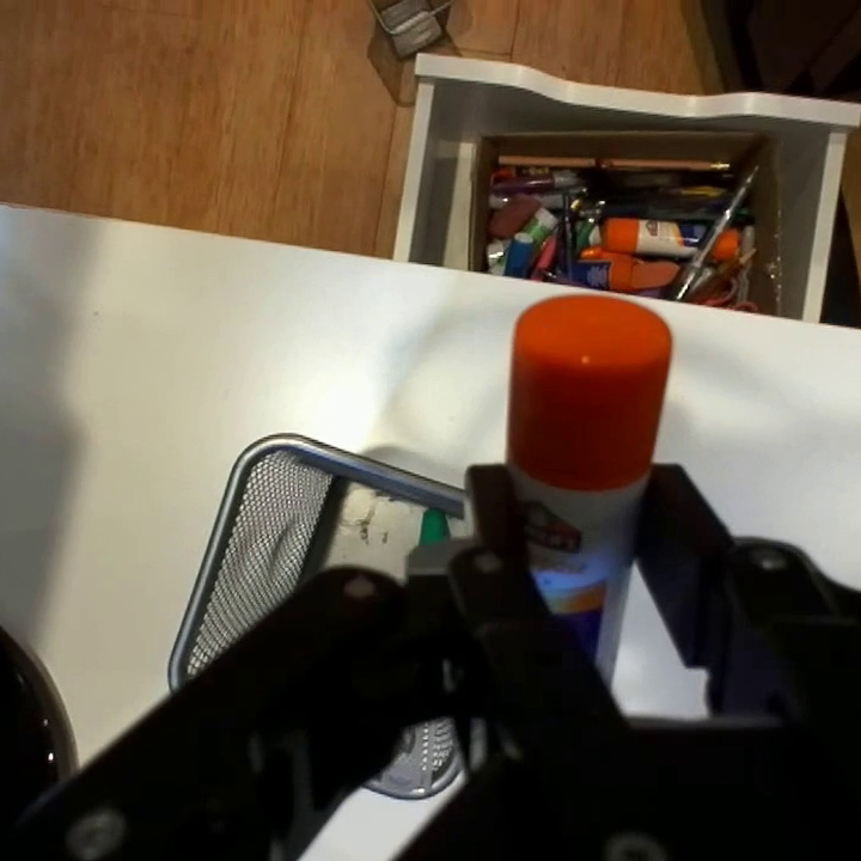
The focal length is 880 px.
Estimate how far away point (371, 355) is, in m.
0.396
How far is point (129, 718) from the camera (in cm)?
39.8
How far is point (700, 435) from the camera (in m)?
0.378
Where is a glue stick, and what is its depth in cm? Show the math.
Position in the image: (592, 339)
Opposite edges: (509, 470), (641, 494)
Apparent size = sqrt((641 - 509)^2 + (494 - 470)^2) = 134 px
Real size ≈ 2.3 cm
Depth = focal length * real size / apparent size = 880 * 2.3 / 134 = 15.1 cm
